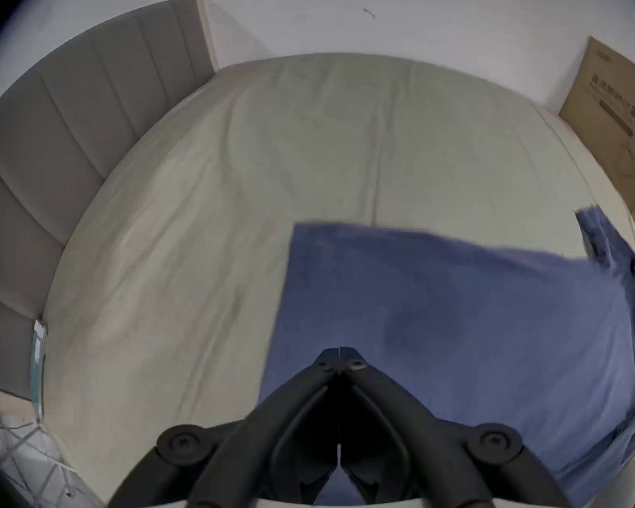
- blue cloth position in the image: (452, 323)
